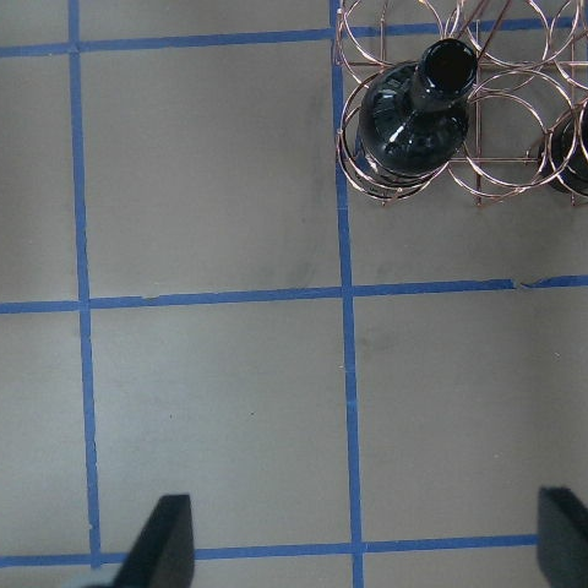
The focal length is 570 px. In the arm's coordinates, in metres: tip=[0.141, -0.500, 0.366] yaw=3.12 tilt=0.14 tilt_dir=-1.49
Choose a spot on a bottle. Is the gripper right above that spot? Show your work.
Bottle: at (412, 128)
Going straight down, the gripper lands at: (339, 373)
Gap right in the picture ≈ 0.043 m
Gap up in the picture ≈ 0.164 m
Picture right, in the arm's axes = (cos(yaw), sin(yaw)) = (cos(3.12), sin(3.12)) = (-1.000, 0.022)
Picture up, in the arm's axes = (-sin(yaw), cos(yaw)) = (-0.022, -1.000)
Move = gap right × picture right + gap up × picture up = 0.043 × (-1.000, 0.022) + 0.164 × (-0.022, -1.000) = (-0.047, -0.163) m
New position = tip + move = (0.141, -0.500) + (-0.047, -0.163) = (0.094, -0.663) m
Length of the move = √((-0.047)² + (-0.163)²) = 0.170 m
Lined up (within 0.02 m)? 0.170 ≥ 0.02, so no
